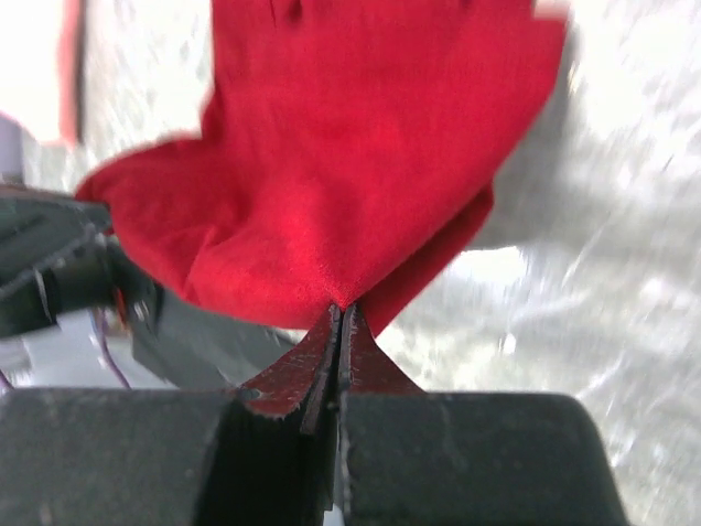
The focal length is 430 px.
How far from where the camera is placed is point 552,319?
0.778 feet

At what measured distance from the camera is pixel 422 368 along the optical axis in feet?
0.956

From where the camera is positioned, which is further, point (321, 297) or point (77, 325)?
point (77, 325)

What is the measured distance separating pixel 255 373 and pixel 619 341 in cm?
28.5

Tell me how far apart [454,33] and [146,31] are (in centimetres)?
30.6

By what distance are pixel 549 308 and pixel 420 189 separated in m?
0.100

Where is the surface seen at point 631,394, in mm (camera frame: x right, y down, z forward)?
(146, 68, 221)

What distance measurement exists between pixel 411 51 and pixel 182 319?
1.083 feet

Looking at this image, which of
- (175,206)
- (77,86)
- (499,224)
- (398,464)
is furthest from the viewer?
(77,86)

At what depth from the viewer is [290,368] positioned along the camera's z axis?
0.297 ft

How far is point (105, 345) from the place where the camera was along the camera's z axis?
0.540 meters

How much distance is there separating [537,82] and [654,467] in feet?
0.678

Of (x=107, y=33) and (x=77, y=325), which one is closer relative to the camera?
(x=107, y=33)

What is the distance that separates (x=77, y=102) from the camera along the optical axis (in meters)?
0.486

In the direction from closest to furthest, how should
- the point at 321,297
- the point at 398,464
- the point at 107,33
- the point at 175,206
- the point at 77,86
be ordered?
the point at 398,464, the point at 321,297, the point at 175,206, the point at 107,33, the point at 77,86

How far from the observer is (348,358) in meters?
0.096

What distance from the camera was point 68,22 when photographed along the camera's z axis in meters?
0.446

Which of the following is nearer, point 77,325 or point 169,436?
point 169,436

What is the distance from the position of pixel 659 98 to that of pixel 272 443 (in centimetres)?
22.9

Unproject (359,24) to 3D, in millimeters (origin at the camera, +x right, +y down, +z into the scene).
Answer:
(6, -143, 258)

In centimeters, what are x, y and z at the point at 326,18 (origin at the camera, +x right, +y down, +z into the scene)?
(-1.5, -15.4, 27.0)

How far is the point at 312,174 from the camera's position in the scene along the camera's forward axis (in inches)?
10.84

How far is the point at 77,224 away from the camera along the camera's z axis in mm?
254
